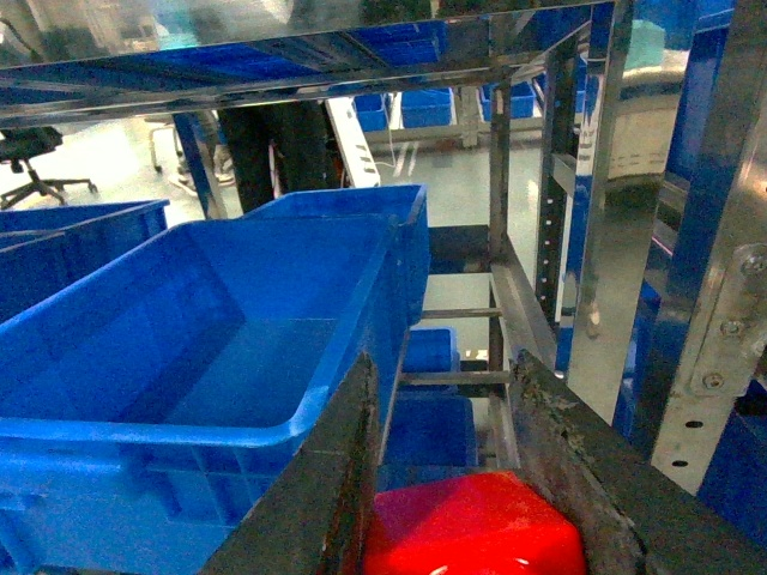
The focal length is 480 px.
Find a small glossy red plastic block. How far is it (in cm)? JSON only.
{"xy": [483, 524], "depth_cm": 7.4}
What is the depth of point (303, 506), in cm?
6.4
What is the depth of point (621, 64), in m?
0.227
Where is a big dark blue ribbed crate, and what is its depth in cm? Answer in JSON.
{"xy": [165, 383], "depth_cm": 62.3}
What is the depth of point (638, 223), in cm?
27.1
